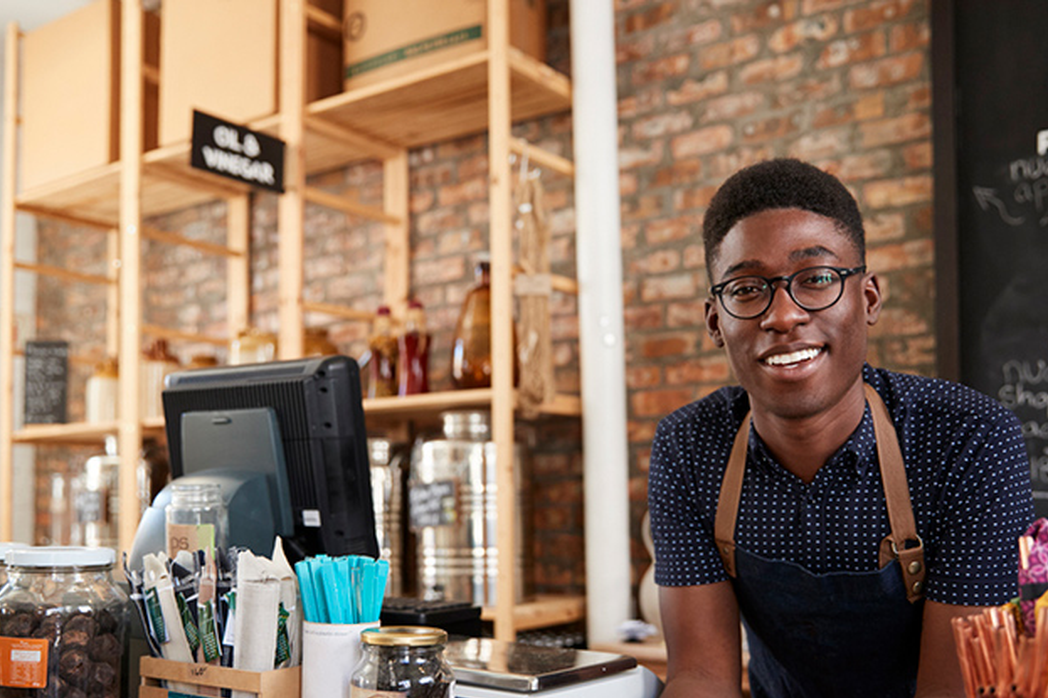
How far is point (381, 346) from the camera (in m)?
2.982
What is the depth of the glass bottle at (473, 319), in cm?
275.6
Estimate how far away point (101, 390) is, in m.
3.703
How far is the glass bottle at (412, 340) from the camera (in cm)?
291.0
